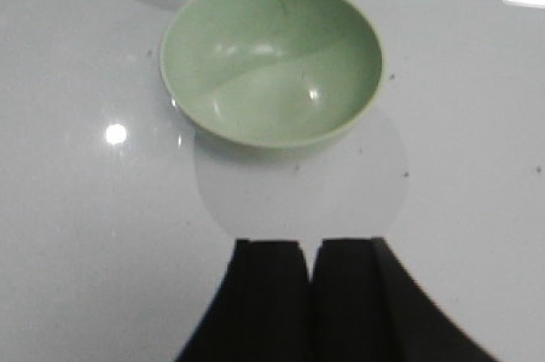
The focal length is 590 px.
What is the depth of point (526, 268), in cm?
35.3
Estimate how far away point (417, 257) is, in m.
0.352
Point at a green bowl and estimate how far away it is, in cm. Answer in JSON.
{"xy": [272, 59], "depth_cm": 42.9}
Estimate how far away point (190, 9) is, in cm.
37.8
